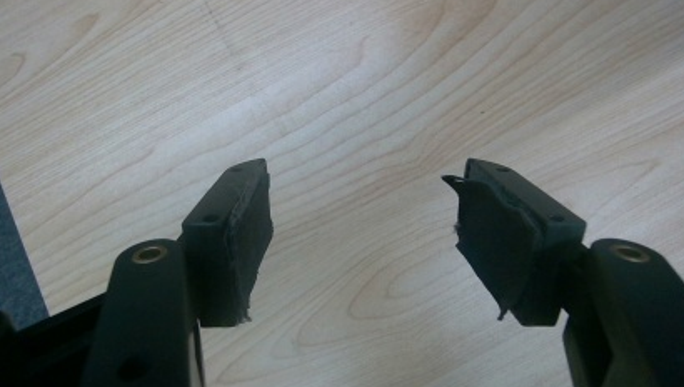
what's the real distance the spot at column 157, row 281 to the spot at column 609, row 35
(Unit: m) It's about 0.243 m.
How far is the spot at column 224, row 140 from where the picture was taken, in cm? It's 20.3 cm away.
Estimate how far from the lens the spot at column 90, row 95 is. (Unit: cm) That's 21.2 cm.
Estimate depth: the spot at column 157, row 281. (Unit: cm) Around 6.7 cm.
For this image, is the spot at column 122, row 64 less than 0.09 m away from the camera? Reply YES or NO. NO
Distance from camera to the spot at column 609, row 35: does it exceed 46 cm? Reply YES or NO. NO
